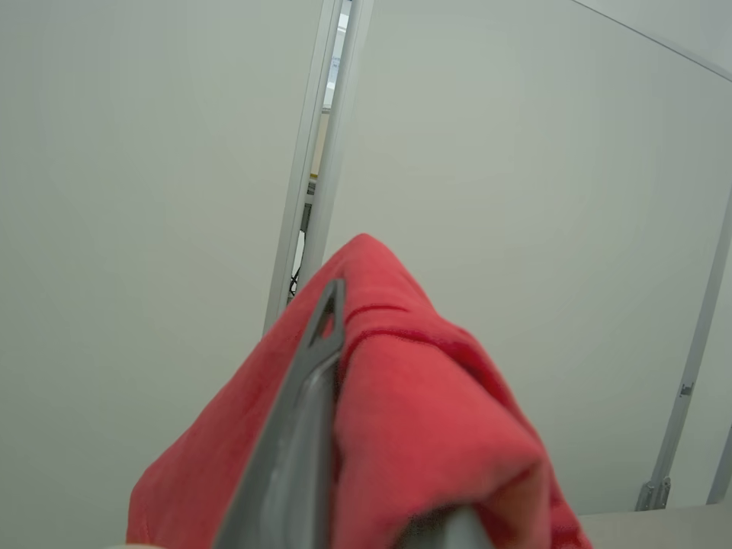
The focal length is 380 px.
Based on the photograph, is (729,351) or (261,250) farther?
(729,351)

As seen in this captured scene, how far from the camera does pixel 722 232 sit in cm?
85.0

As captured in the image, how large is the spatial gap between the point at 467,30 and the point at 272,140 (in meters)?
0.384

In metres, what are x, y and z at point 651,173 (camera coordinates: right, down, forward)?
(0.611, -0.217, 0.801)

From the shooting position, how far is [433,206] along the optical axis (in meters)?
0.685

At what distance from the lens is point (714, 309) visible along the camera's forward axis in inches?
33.24

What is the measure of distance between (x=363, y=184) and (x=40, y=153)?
1.538 ft

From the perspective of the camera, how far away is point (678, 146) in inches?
31.94

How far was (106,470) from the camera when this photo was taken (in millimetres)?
584

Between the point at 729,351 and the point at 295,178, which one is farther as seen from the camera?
the point at 729,351

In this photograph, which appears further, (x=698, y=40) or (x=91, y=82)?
(x=698, y=40)

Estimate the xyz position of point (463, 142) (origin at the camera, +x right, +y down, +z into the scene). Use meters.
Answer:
(0.172, -0.235, 0.672)

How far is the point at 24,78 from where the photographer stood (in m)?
0.463

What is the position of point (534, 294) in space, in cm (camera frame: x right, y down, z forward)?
(34.7, 4.2, 78.3)

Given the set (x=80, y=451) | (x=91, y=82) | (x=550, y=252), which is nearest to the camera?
(x=91, y=82)

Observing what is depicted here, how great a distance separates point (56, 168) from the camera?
1.626ft

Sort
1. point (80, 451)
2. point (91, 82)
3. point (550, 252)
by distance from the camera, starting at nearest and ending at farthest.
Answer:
point (91, 82), point (80, 451), point (550, 252)

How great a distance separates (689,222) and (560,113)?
17.59 inches

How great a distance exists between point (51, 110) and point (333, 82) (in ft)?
1.310

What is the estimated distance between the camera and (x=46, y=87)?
0.473 metres

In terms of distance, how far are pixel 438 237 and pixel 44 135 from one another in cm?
62.4

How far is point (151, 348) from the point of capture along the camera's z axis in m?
0.579

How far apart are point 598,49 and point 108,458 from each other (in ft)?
3.750
